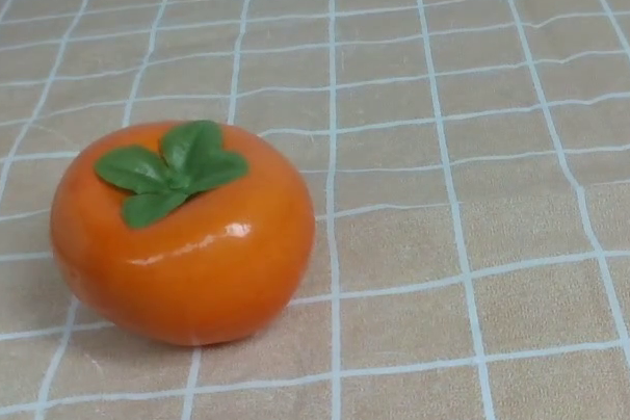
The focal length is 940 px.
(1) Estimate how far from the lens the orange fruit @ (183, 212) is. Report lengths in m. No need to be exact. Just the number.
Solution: 0.29
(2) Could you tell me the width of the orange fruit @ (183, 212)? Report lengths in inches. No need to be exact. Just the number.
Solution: 3
